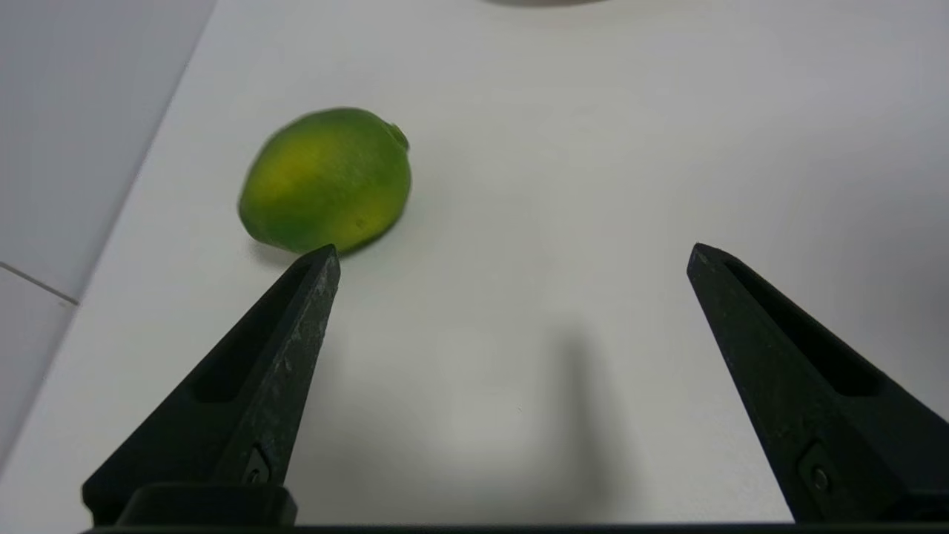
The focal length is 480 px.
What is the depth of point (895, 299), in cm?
17.8
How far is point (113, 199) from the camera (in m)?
0.326
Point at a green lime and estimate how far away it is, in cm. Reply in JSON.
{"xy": [325, 180], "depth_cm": 21.5}
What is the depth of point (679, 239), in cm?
21.2
